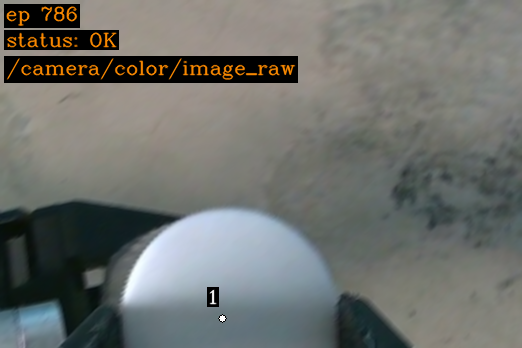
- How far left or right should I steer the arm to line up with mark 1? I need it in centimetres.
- left 0.2 cm
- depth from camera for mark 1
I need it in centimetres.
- approx. 9.1 cm
